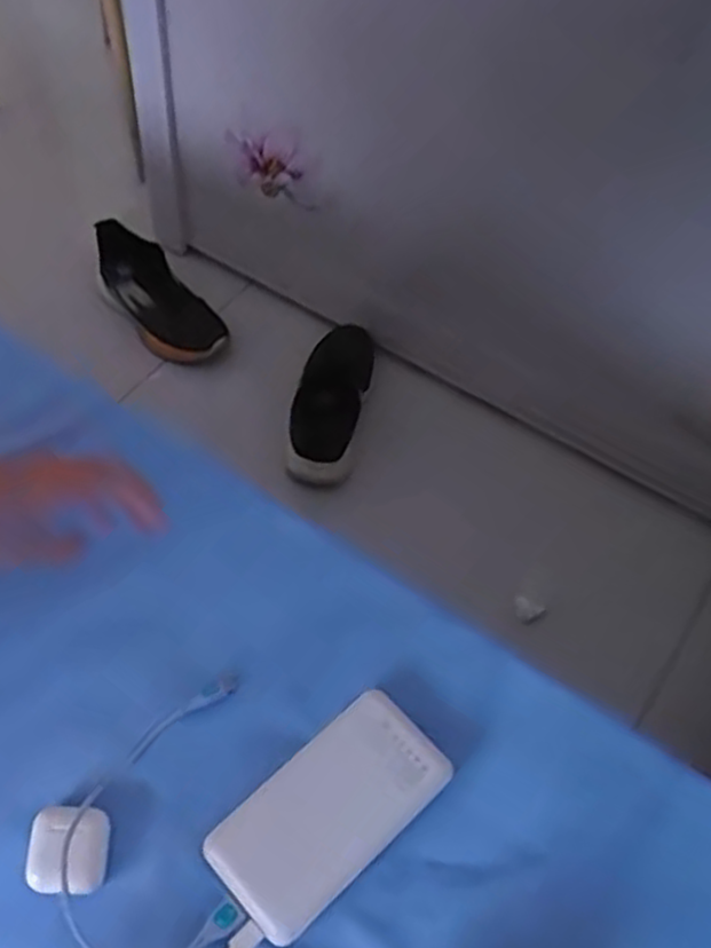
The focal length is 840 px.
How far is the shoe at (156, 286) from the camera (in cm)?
129.8
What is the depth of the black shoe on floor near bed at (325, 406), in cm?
121.2
